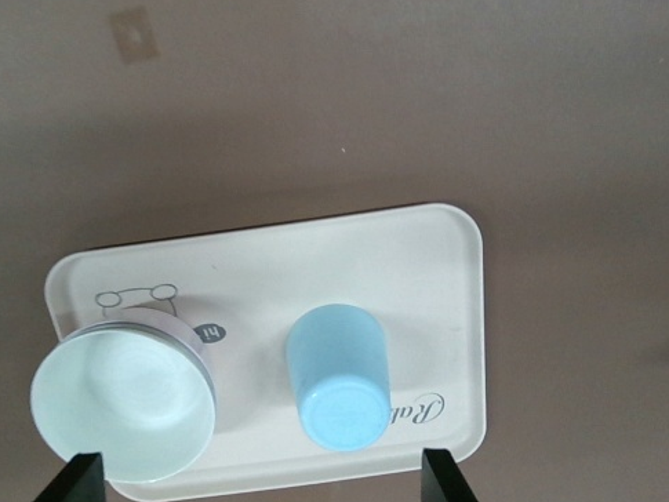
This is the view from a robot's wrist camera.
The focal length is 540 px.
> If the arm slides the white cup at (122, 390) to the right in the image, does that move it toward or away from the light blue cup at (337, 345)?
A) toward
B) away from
A
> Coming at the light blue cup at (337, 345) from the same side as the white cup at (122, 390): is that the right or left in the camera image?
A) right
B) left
B
